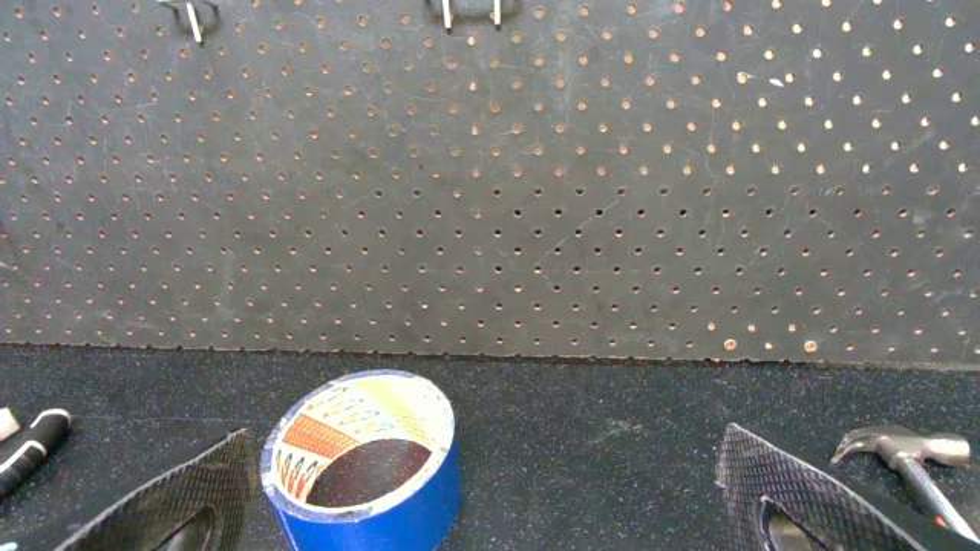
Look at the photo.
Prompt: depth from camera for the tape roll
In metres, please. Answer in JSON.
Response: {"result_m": 0.285}

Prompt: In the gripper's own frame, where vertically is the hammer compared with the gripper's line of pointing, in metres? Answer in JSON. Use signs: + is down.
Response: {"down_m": 0.128}

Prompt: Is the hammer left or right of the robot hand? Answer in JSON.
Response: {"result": "right"}

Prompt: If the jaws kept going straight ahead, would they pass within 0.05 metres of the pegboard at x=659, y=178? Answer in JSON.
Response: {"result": false}

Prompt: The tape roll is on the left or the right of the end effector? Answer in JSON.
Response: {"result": "left"}

